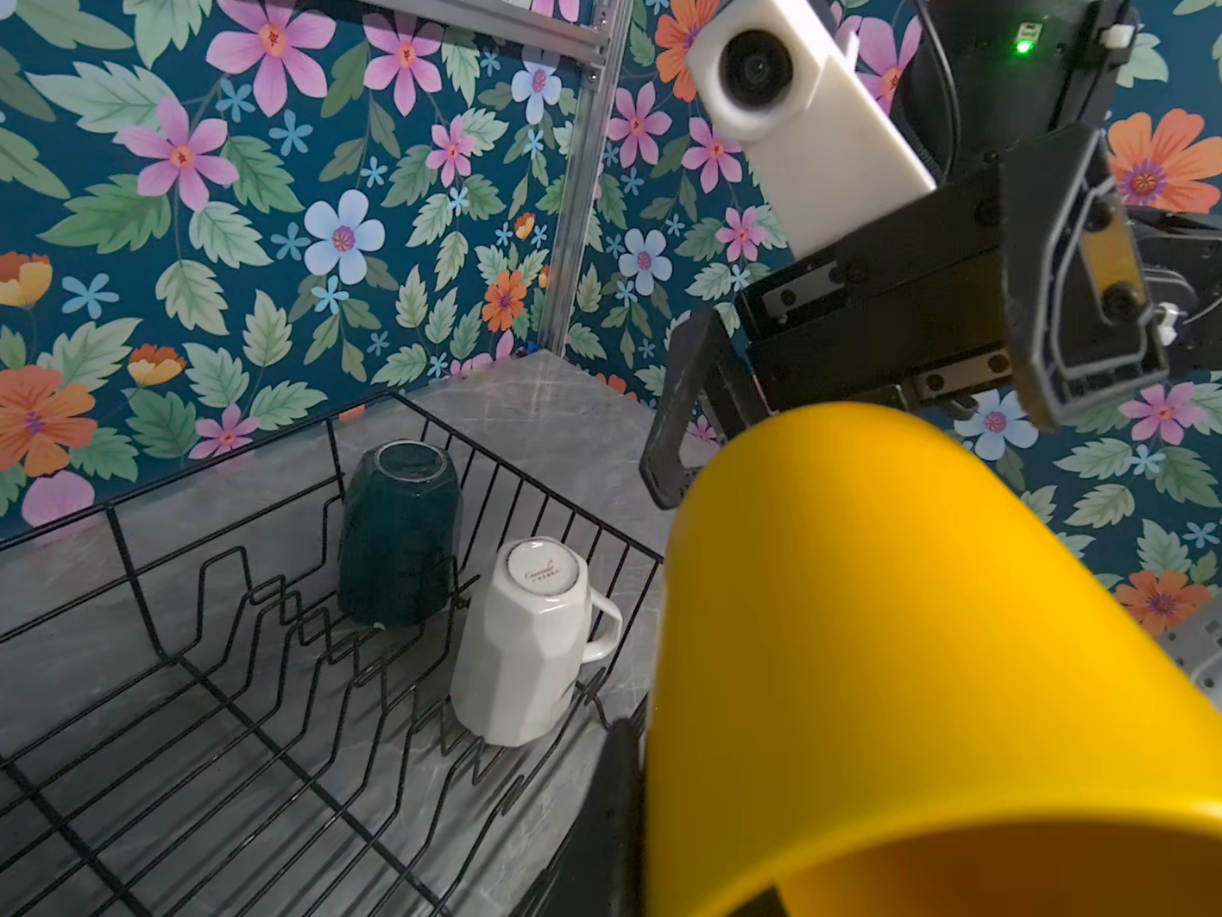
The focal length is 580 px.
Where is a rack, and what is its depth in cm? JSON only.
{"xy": [159, 750], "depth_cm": 34.3}
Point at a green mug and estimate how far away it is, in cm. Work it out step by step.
Position in the image: (400, 531)
Edge pixels: (393, 626), (406, 439)
Size in pixels = √((406 − 393)² + (626 − 439)²) = 187 px
Actual size ≈ 13.0 cm
Depth = focal length × actual size ÷ size in pixels = 580 × 13.0 ÷ 187 = 40.3 cm
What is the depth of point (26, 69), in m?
0.35
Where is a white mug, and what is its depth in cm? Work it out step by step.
Position in the image: (526, 646)
Edge pixels: (465, 727), (585, 560)
Size in pixels = √((585 − 465)² + (727 − 560)²) = 206 px
Actual size ≈ 13.3 cm
Depth = focal length × actual size ÷ size in pixels = 580 × 13.3 ÷ 206 = 37.4 cm
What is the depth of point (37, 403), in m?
0.43
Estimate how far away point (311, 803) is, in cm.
34.7
